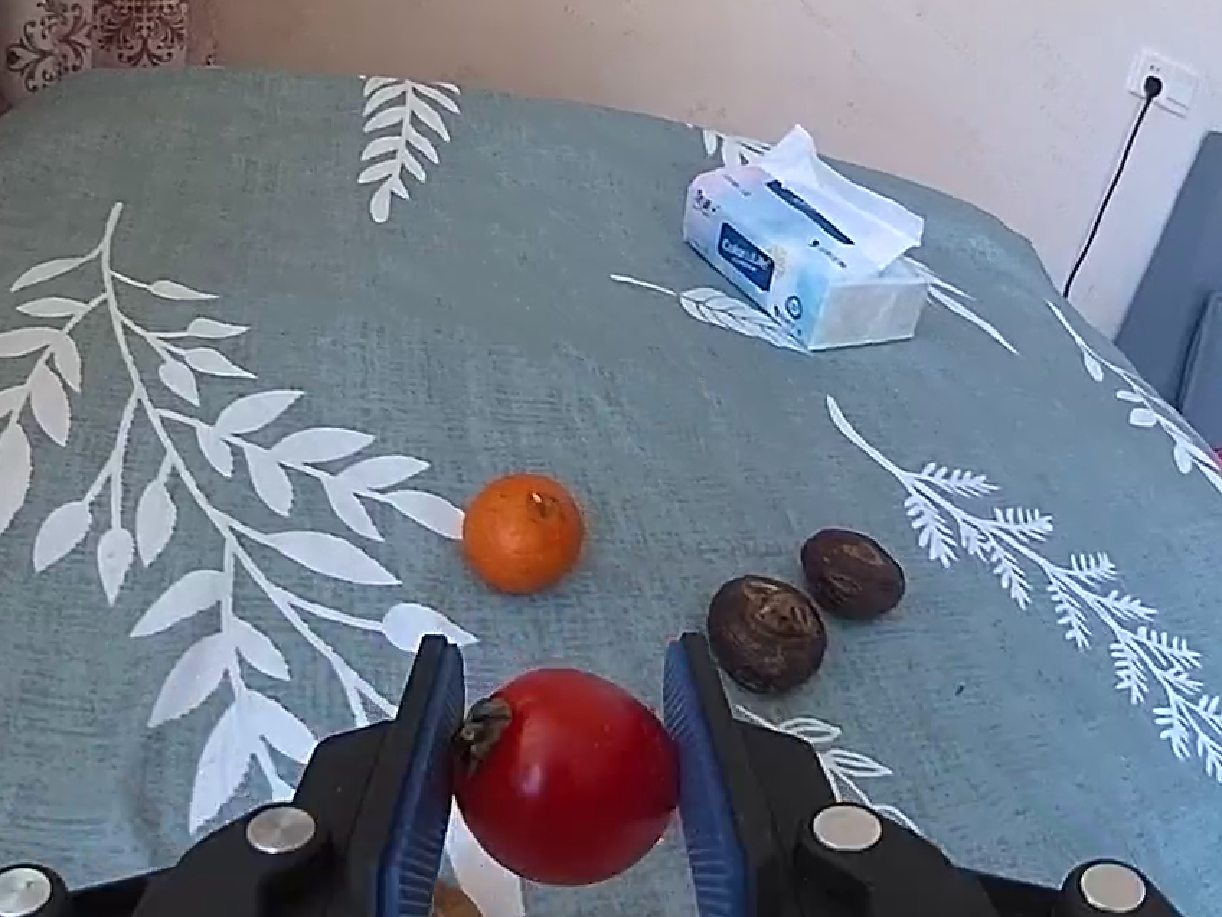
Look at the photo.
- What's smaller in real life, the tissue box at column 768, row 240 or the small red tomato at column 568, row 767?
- The small red tomato.
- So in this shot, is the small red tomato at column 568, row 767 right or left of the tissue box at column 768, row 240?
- Left.
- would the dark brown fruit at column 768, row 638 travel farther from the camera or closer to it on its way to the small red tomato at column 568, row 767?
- Closer.
